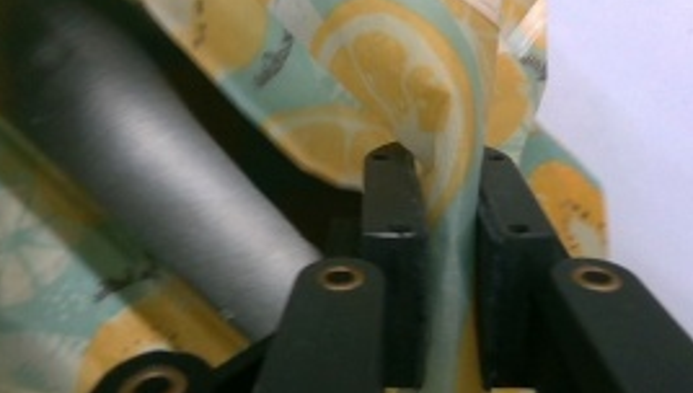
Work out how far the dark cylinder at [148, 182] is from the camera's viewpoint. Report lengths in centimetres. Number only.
13.4

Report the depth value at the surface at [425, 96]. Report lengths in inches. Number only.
3.6

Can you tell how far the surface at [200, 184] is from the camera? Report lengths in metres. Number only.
0.133

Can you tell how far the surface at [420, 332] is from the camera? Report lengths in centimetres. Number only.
7.9

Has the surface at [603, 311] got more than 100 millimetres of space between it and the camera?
no

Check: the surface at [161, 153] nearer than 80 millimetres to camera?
no

